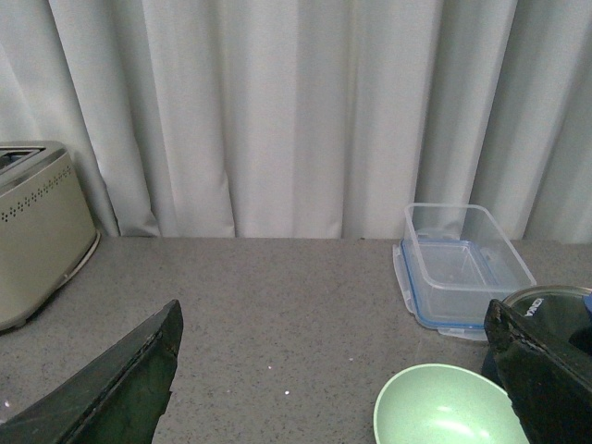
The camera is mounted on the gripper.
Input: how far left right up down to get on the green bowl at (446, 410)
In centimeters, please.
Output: 13.7 cm to the right, 26.1 cm down.
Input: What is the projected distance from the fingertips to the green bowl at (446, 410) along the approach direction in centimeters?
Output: Approx. 14.2 cm.
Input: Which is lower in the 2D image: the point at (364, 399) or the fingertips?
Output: The point at (364, 399).
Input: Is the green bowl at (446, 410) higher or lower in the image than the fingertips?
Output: Lower.
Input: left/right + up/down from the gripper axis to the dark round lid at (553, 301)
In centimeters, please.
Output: 25.4 cm to the right, 18.3 cm down.
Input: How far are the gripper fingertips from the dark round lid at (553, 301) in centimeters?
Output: Approx. 37.7 cm.
